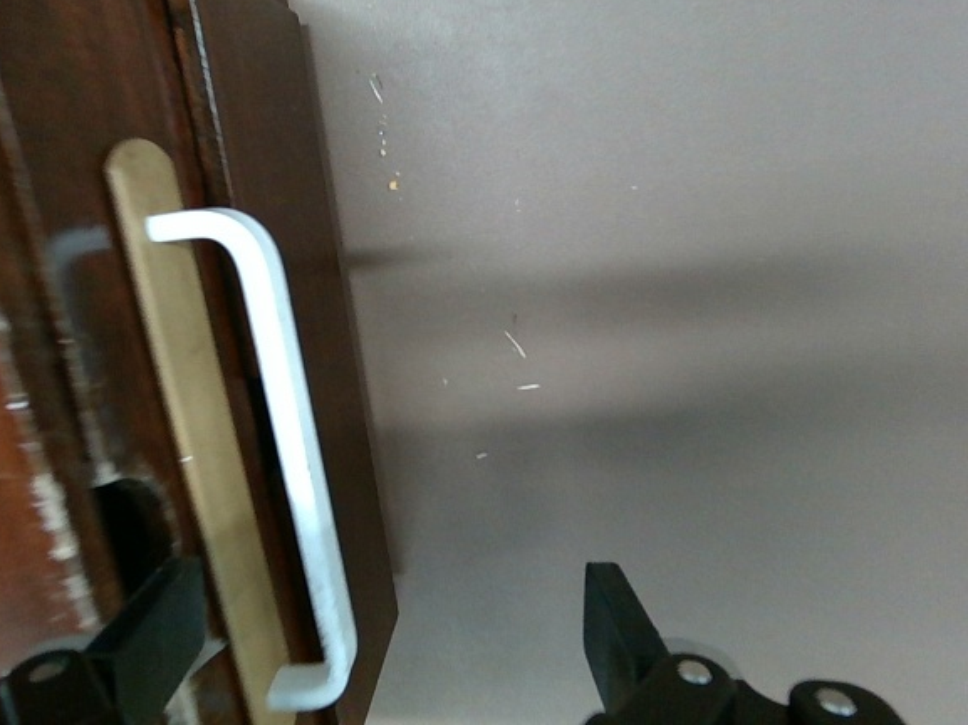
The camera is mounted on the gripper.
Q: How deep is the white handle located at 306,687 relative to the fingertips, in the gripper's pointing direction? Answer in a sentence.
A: Projected onto the approach axis, the distance from the fingertips to the white handle located at 306,687 comes to 3.9 cm.
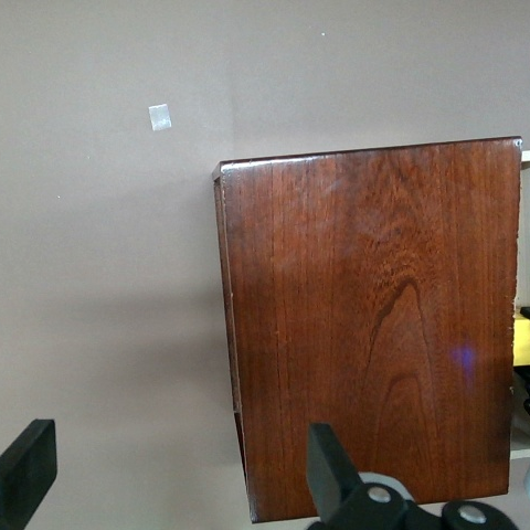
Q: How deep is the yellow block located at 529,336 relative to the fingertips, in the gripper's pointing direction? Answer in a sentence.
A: Projected onto the approach axis, the distance from the fingertips to the yellow block located at 529,336 comes to 26.0 cm.
